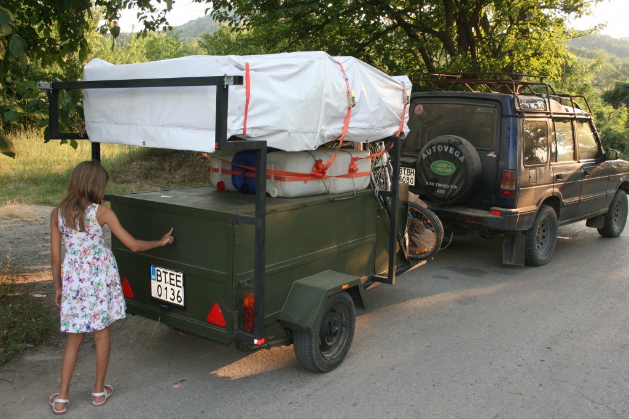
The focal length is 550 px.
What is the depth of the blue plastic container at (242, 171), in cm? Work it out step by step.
Endpoints: (245, 150), (244, 193)
Real span: about 36.0 cm
Span in the image = sqrt((245 - 244)^2 + (193 - 150)^2) = 43 px
Depth = focal length * real span / span in the image = 550 * 36.0 / 43 = 460.5 cm
